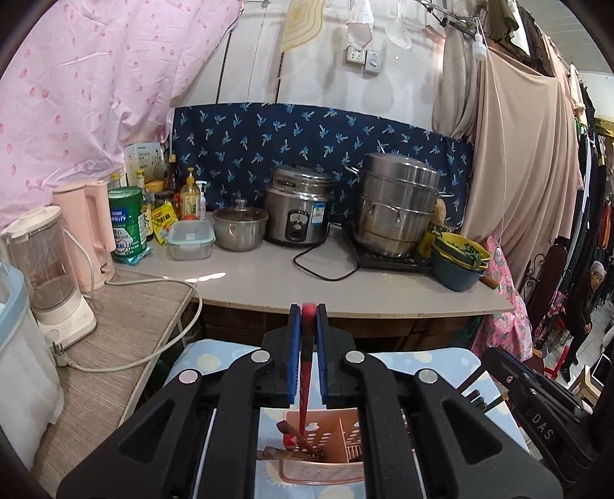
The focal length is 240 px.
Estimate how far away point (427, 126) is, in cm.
100.5
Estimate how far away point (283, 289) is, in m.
0.58
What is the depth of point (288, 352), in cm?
8.2
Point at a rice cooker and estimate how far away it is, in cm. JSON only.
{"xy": [299, 193], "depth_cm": 73.8}
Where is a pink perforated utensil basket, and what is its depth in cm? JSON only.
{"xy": [335, 435], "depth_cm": 20.7}
